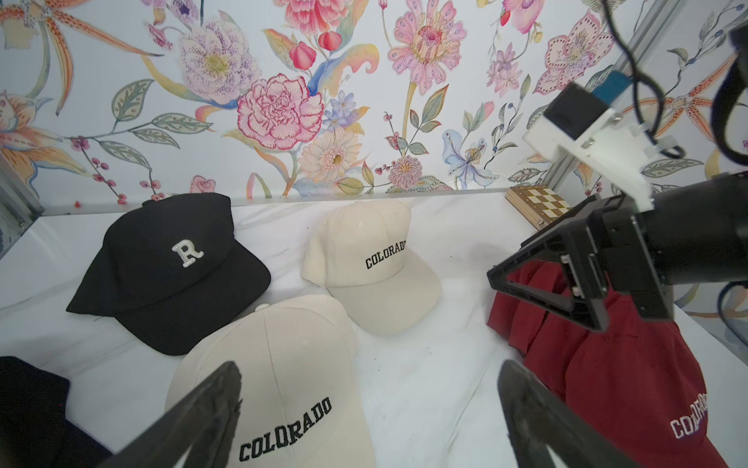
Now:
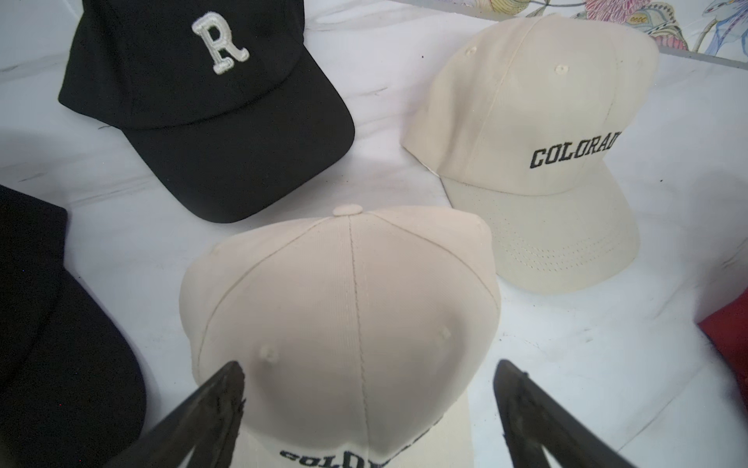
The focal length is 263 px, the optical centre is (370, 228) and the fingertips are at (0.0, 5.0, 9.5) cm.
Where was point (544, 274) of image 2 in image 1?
[392, 322]
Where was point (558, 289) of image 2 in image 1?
[402, 328]
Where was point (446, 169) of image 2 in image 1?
[328, 282]
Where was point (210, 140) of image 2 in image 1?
[178, 304]
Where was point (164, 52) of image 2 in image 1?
[153, 264]
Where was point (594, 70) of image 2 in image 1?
[372, 222]
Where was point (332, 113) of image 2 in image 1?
[254, 270]
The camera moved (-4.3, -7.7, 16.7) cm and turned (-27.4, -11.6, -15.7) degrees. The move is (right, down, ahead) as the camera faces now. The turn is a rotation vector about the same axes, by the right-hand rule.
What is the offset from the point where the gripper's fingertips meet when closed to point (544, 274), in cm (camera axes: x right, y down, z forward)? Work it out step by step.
Same point in image 1: (392, 322)
Lens distortion: small
Corrected for the turn = (392, 322) rotated by (27.4, 11.6, 15.7) degrees = (436, 204)
Shift in x = 436 − 544 = -108 px
Pixels from centre = 436 − 370 = 66 px
Depth = (focal length × move right − pixels from centre × move ahead) / shift = (263 × (-4.3) − 66 × 16.7) / (-108) = (-1130.9 − 1102.2) / (-108) = -2233.1 / (-108) = 20.7 cm
Right of the camera ≈ 13.7 cm
Down from the camera ≈ 3.4 cm
From the fingertips = (right, down, depth) − fingertips = (13.7, 3.4, 20.7) − (0.0, 5.0, 9.5) = (13.7, -1.6, 11.2) cm
If I closed now, would that point be between the fingertips? no
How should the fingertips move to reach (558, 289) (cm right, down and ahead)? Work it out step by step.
Same point in image 1: (402, 328)
Lens distortion: small
Corrected for the turn = (402, 328) rotated by (27.4, 11.6, 15.7) degrees = (443, 212)
Shift in x = 443 − 558 = -115 px
Pixels from centre = 443 − 370 = 73 px
Depth = (focal length × move right − pixels from centre × move ahead) / shift = (263 × (-4.3) − 73 × 16.7) / (-115) = (-1130.9 − 1219.1) / (-115) = -2350 / (-115) = 20.4 cm
Right of the camera ≈ 14.6 cm
Down from the camera ≈ 4.5 cm
From the fingertips = (right, down, depth) − fingertips = (14.6, 4.5, 20.4) − (0.0, 5.0, 9.5) = (14.6, -0.5, 10.9) cm
If I closed now, would that point be between the fingertips? no
